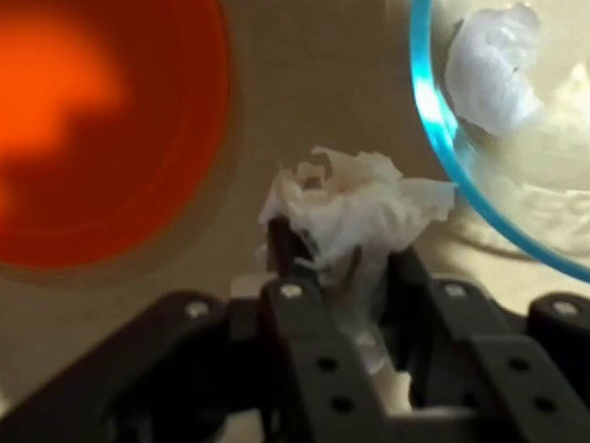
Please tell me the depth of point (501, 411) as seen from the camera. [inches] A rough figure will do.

It's about 4 inches away.

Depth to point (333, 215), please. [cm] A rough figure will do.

I'd say 15 centimeters.

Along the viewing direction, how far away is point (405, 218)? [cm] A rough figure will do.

16 centimeters or so.

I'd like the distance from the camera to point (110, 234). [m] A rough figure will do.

Approximately 0.26 meters.

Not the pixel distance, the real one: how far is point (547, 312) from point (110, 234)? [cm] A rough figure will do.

Around 18 centimeters, point to point.

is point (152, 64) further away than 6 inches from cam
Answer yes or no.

Yes

